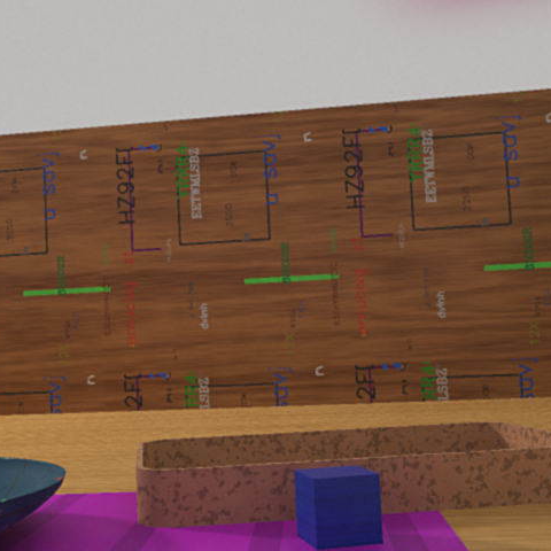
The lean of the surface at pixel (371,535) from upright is 0°.
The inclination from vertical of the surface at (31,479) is 46°.
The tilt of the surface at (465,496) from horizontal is 90°.
